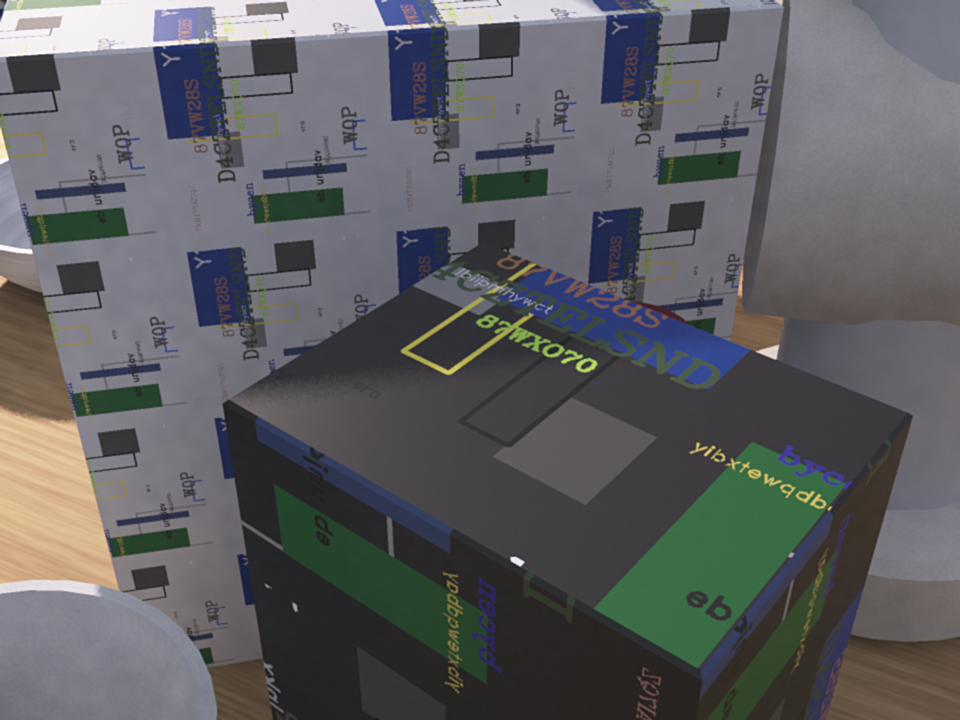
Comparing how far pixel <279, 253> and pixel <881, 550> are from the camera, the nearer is pixel <279, 253>.
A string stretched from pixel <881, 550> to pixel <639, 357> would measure eighteen centimetres.
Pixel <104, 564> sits thirty-nine centimetres from the camera.
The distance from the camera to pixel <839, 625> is twenty-one centimetres.
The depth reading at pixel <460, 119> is twenty-seven centimetres.
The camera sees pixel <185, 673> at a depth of twenty-four centimetres.
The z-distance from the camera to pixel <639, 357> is twenty centimetres.
